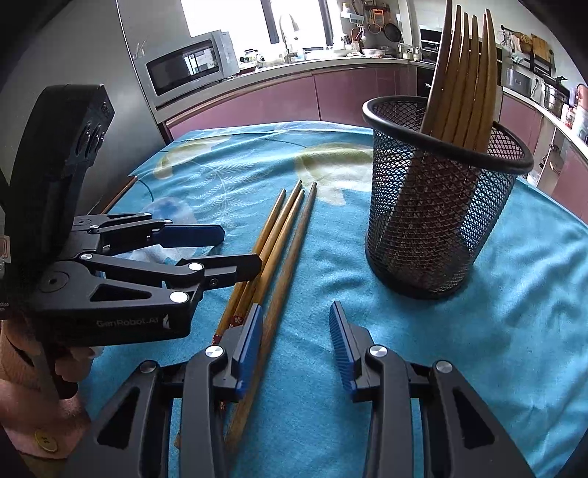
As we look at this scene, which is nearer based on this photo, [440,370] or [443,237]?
[440,370]

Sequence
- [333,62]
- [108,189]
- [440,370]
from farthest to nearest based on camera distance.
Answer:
[333,62], [108,189], [440,370]

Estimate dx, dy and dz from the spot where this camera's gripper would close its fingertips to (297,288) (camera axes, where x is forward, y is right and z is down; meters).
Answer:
(0.016, 0.001, -0.015)

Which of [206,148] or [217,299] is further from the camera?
[206,148]

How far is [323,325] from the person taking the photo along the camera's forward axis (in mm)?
125

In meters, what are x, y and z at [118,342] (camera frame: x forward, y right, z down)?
(0.066, -0.071, 0.036)

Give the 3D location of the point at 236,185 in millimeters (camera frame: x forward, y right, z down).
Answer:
(238, -65, -77)

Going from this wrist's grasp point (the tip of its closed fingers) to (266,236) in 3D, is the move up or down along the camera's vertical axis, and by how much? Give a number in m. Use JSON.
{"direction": "up", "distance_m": 0.051}

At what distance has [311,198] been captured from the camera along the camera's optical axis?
0.20m

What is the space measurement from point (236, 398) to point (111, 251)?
13.2 centimetres

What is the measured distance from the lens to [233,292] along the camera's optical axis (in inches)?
5.63

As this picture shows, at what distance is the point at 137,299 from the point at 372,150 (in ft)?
0.88

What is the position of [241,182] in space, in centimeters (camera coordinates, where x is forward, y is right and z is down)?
(23.8, -6.0, -8.0)

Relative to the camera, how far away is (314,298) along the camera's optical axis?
13.8 centimetres

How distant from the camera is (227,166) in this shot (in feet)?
0.88

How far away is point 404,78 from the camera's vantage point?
1397 mm

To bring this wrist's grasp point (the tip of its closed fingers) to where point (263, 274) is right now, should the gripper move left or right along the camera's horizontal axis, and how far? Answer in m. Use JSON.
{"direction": "left", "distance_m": 0.022}

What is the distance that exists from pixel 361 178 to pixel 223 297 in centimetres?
16.7

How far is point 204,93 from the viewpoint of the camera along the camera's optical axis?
57.2cm

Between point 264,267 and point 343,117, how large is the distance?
1309 millimetres

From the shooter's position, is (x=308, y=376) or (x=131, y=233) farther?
(x=131, y=233)

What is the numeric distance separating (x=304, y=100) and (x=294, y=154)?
2.855ft

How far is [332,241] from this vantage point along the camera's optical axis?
164mm

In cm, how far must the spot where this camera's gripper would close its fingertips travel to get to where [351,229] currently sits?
8.0

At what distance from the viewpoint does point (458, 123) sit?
3.46 inches

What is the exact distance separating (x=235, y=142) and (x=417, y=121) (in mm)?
297

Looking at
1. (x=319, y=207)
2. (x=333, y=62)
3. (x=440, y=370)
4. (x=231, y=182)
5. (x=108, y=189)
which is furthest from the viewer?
(x=333, y=62)
